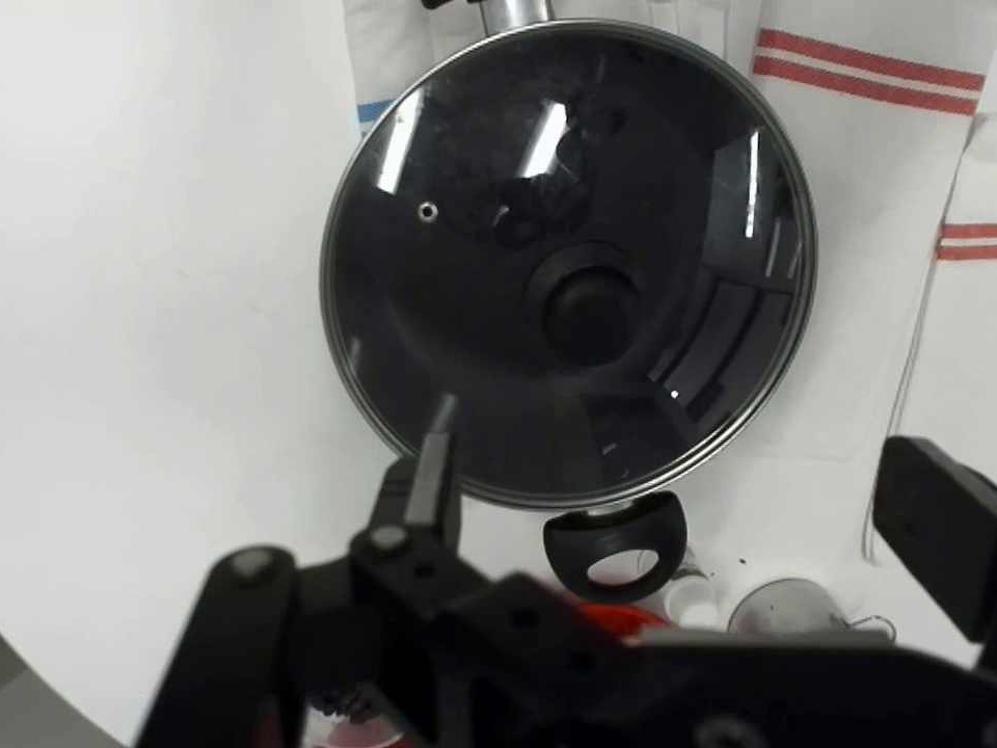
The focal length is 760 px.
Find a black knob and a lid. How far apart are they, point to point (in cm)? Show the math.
Black knob: at (592, 299), depth ≈ 33.5 cm
Lid: at (569, 263), depth ≈ 34.7 cm
Difference across the image ≈ 2.0 cm
Depth difference = 34.7 - 33.5 = 1.2 cm
Total distance = √(difference across the image² + depth difference²) = √(2.0² + 1.2²) = 2.3 cm
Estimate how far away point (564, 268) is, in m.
0.347
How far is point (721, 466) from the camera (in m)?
0.554
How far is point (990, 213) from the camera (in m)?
0.505
